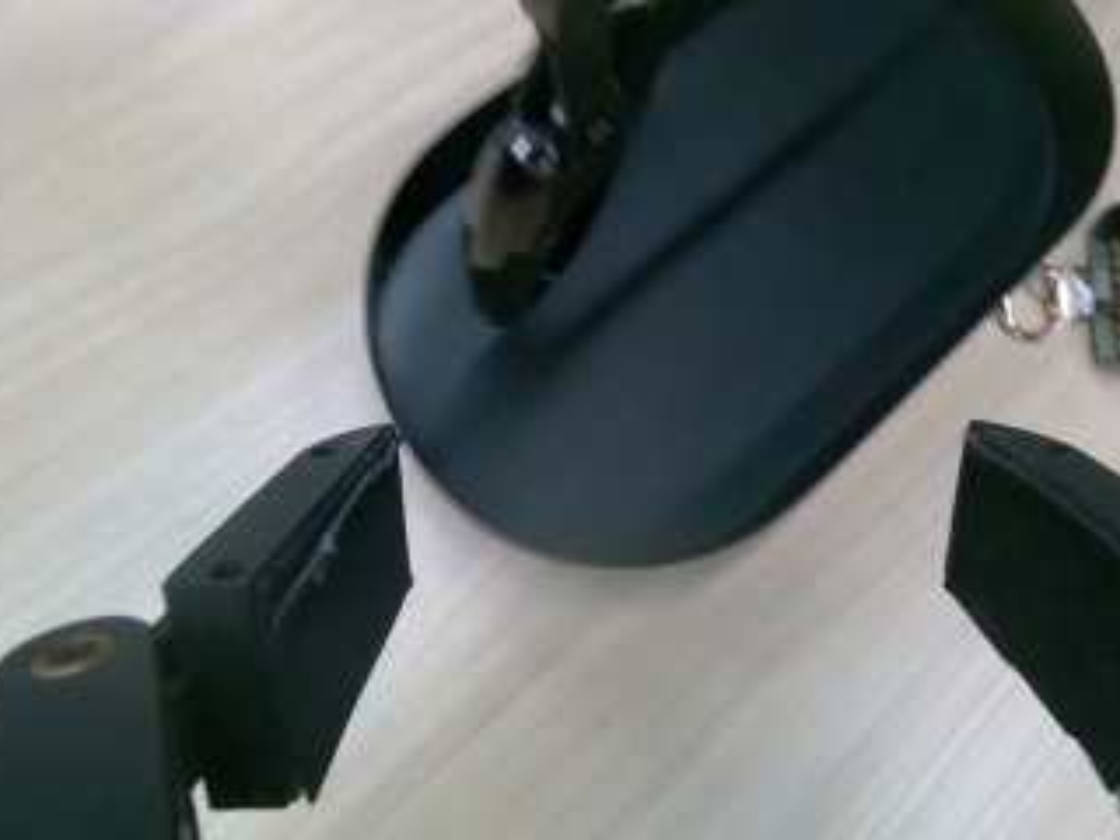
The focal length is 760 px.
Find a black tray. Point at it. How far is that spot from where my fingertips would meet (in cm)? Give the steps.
Where the fingertips would meet: pixel (670, 470), depth ~ 11.4 cm
Black tray: pixel (869, 141), depth ~ 28.5 cm
Ahead = object depth - fingertip depth = 28.5 - 11.4 = 17.1 cm
Right of the fingertips ~ 9.0 cm
Down from the fingertips ~ -11.2 cm
Total distance = sqrt(ahead**2 + right**2 + down**2) = sqrt(17.1**2 + 9.0**2 + (-11.2)**2) = 22.3 cm
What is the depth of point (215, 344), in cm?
22.9
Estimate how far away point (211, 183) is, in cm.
23.8
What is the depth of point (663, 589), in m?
0.239
